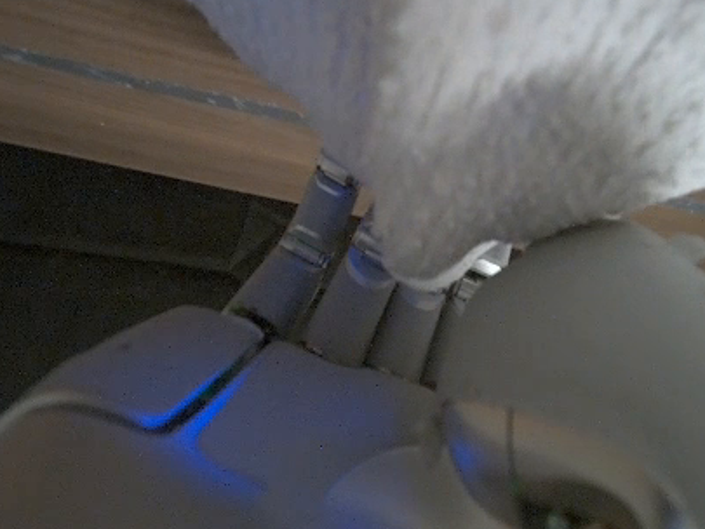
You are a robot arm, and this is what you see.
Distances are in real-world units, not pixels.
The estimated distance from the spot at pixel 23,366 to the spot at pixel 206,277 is 0.215 m.
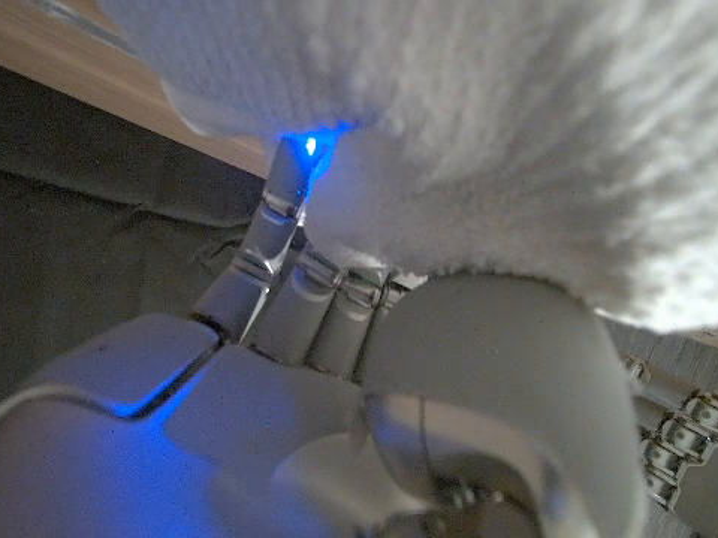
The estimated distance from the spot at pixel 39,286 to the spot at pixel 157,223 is 0.126 m.
